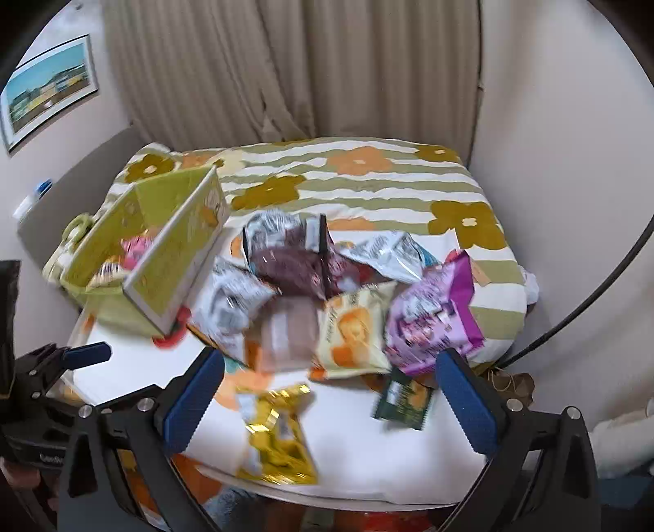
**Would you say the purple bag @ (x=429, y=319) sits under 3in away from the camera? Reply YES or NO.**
NO.

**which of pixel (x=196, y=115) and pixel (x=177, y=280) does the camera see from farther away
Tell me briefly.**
Checking pixel (x=196, y=115) against pixel (x=177, y=280), the farther from the camera turns out to be pixel (x=196, y=115).

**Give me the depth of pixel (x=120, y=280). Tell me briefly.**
From where the picture was taken, pixel (x=120, y=280) is about 11.2in away.

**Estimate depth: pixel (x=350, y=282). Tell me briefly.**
The depth of pixel (x=350, y=282) is 13.3in.

